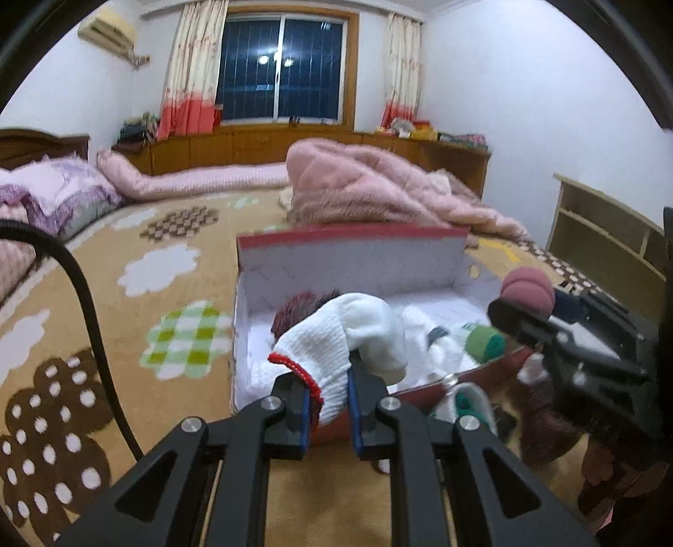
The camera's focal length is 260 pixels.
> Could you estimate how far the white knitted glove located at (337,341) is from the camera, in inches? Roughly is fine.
4in.
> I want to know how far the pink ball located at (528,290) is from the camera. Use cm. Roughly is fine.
11cm.
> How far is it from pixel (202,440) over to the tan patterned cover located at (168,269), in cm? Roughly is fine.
38cm.
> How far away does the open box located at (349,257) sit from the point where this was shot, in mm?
271mm.
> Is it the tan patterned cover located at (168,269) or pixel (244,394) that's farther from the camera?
The tan patterned cover located at (168,269).
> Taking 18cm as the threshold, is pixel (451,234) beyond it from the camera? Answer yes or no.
Yes.
